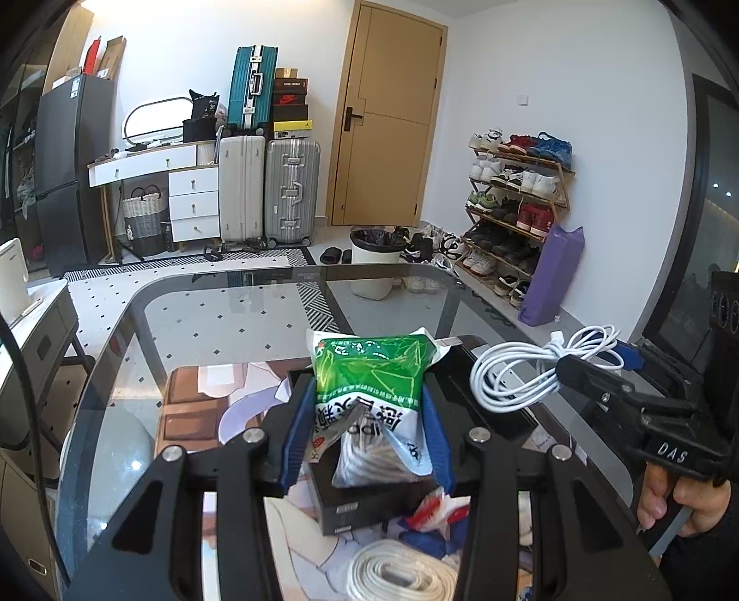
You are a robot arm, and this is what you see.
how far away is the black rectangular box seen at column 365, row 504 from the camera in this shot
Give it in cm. Roughly 14.0 centimeters from the viewpoint.
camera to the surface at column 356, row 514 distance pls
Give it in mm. It's 146 millimeters away.
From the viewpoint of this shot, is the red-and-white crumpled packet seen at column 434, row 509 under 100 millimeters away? no
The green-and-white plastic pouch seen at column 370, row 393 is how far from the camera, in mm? The depth is 105 millimeters.
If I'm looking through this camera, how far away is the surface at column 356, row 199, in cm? 237.4 centimeters or so.
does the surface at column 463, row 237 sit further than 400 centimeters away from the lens no
